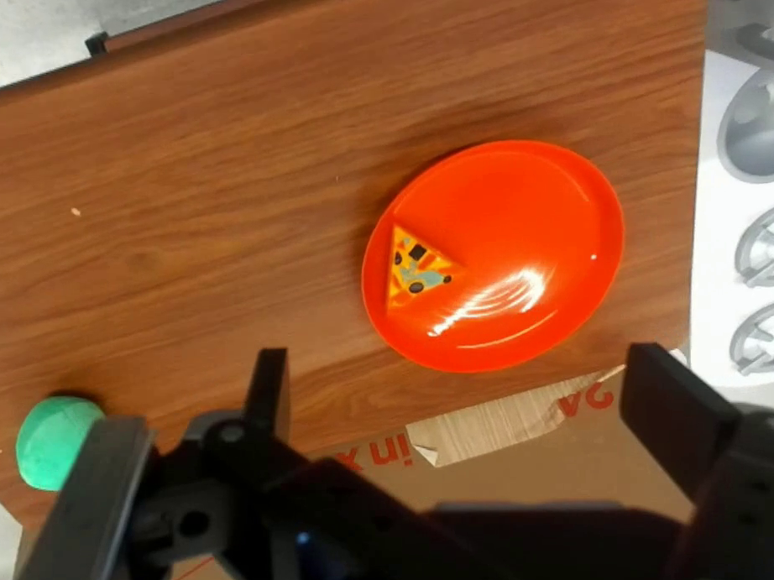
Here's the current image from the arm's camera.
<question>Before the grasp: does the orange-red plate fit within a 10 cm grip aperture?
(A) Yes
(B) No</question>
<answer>B</answer>
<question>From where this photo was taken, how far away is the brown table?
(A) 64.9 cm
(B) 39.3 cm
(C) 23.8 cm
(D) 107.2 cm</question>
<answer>B</answer>
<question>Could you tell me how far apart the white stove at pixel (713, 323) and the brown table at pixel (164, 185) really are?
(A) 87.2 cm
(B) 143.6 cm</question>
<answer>A</answer>
